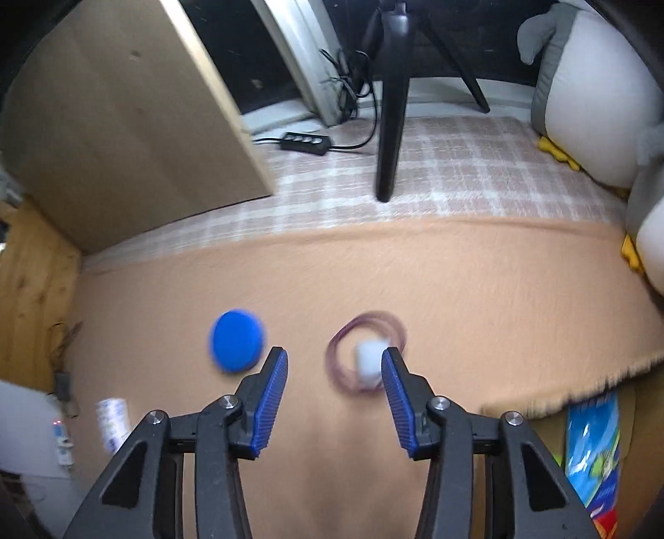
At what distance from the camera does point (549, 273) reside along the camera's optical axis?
0.467 ft

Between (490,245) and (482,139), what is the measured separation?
0.130m

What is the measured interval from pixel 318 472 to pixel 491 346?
0.148m

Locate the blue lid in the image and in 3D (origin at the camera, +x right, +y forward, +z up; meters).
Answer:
(236, 339), at (-0.076, 0.188, -0.041)

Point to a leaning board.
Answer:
(124, 124)

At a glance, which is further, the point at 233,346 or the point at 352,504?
the point at 233,346

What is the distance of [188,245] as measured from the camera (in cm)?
26.6

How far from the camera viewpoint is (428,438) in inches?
2.46

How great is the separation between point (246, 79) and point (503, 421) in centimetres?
40.3

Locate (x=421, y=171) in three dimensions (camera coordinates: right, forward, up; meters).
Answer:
(0.080, 0.206, 0.106)

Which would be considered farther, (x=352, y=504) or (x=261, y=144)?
(x=261, y=144)

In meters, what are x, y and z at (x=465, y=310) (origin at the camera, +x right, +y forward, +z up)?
(0.090, 0.157, -0.016)

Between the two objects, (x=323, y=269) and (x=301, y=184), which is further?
(x=301, y=184)

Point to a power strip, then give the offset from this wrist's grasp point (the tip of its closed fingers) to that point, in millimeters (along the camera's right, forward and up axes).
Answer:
(305,143), offset (-32, 122, 197)

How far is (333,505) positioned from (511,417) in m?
0.149

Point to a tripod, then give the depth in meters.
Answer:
[390, 124], 0.160 meters

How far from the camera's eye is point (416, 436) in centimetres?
6.4

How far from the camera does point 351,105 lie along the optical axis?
0.229m

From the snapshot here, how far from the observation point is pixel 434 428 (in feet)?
0.217

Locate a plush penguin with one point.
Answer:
(593,103)

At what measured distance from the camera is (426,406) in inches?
2.88

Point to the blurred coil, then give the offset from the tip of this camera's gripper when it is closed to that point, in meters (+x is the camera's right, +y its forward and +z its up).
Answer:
(344, 371), offset (0.006, 0.040, -0.021)

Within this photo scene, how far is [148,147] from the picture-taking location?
0.609 ft
